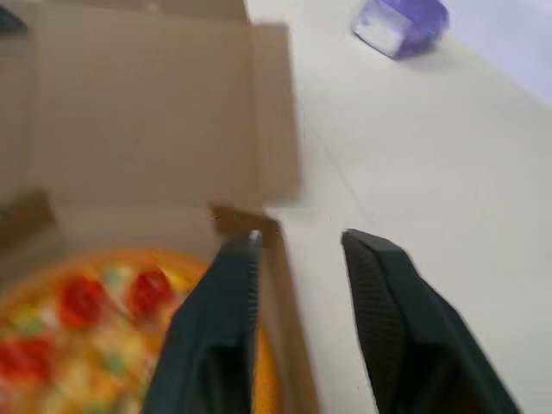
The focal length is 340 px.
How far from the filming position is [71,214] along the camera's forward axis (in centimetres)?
25.1

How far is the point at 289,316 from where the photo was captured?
21.9 cm

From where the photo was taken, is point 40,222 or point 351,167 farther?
point 351,167

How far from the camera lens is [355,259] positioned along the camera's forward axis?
0.087 meters

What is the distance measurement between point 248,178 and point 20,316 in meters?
0.175

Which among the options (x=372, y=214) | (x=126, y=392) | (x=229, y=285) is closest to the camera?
(x=229, y=285)

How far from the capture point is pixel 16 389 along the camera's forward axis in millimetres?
166

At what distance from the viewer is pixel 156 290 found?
0.679 feet

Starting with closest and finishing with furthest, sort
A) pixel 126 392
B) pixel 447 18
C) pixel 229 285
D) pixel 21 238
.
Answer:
1. pixel 229 285
2. pixel 126 392
3. pixel 21 238
4. pixel 447 18

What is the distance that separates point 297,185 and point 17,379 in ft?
0.742

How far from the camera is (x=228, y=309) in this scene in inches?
2.48

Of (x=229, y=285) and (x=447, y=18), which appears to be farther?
(x=447, y=18)

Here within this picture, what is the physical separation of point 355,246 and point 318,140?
0.304 m

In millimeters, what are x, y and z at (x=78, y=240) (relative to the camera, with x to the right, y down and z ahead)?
(-142, 23, 245)

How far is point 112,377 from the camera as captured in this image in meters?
0.177

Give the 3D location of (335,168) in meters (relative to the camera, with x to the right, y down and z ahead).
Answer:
(0.062, -0.041, 0.350)

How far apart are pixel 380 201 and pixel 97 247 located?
0.251 m

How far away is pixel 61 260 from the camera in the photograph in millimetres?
238

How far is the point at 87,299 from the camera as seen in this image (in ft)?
0.650

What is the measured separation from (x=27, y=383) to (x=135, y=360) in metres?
0.050

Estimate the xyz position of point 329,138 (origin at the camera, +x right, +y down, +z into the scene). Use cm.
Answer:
(6.2, -7.9, 38.3)

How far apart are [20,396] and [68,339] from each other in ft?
0.098

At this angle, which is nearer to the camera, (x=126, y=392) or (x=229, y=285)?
(x=229, y=285)
